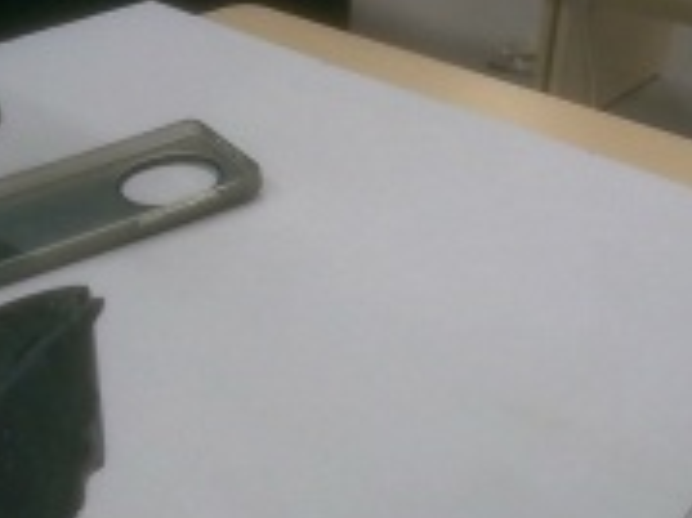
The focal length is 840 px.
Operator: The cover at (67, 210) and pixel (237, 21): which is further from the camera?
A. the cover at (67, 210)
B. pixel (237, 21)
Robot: B
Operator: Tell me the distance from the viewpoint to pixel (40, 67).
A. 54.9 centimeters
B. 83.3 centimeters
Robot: A
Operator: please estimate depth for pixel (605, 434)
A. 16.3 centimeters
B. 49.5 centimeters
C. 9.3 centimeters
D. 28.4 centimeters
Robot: D
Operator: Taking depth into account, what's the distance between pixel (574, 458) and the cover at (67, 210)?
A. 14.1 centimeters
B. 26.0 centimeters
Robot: B
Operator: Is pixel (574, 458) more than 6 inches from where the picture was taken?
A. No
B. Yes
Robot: B
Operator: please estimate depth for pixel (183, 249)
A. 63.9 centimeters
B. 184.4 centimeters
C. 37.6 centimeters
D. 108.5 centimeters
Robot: C
